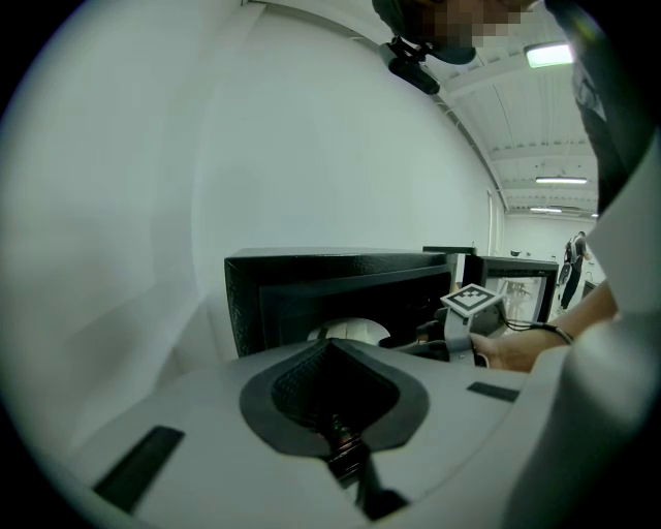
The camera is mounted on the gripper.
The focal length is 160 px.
The z-distance from the camera to the oven @ (341,284) is 13.6 centimeters.
Looking through the camera, the point at (408,155) is about 84.4 centimeters away.
The actual distance between the oven @ (341,284) and the point at (390,163) is close to 94.1 centimeters.
The vector from the point at (282,179) to the point at (395,239) has a length of 66.0 centimeters.
In camera coordinates, the point at (282,179) has a depth of 53.5 centimeters.
Looking at the point at (303,177) and the point at (390,163), the camera sits closer to the point at (303,177).
